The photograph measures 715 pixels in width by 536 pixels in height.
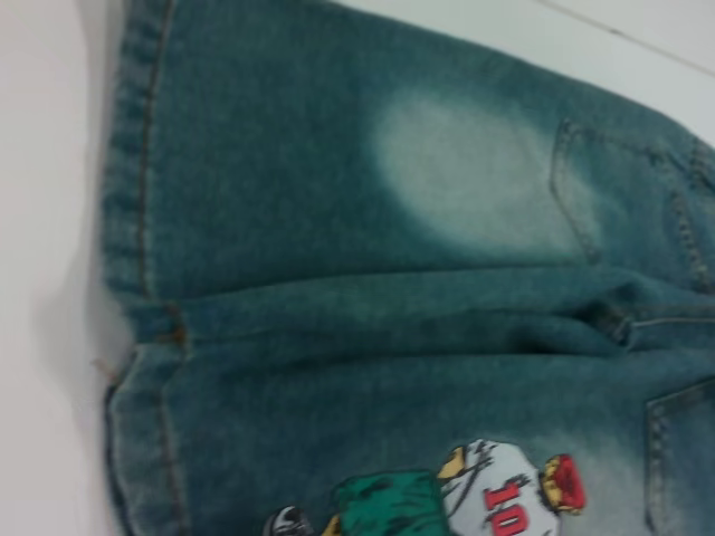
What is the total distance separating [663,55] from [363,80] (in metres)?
0.345

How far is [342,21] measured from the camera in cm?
34.4

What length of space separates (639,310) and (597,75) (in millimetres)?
208

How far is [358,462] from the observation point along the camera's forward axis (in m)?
0.249

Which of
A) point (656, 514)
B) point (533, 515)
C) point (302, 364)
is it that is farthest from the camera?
point (656, 514)

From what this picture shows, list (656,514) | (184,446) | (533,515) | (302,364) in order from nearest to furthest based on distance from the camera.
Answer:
(184,446)
(302,364)
(533,515)
(656,514)

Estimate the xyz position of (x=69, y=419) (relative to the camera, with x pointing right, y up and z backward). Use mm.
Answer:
(-83, -44, -204)

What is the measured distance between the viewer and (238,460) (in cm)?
22.4

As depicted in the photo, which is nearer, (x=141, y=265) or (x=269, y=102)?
(x=141, y=265)

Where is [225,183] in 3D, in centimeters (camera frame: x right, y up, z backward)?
(-4.9, 3.4, -26.7)

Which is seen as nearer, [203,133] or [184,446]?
[184,446]

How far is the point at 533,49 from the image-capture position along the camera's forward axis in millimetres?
446

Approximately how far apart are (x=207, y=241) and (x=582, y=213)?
0.238 m

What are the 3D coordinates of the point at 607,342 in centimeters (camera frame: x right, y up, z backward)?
(12.1, -3.4, -32.3)

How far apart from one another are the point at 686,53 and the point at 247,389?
1.752 ft

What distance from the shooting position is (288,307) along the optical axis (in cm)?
23.2

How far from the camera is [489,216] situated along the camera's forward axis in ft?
1.155

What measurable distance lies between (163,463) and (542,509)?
16.8cm

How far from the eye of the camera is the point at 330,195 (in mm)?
297

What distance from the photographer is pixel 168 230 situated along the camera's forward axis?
24.4 centimetres

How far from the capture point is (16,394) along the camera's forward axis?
0.199 metres

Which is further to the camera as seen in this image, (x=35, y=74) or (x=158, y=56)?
(x=158, y=56)

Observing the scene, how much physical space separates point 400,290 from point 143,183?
4.03 inches
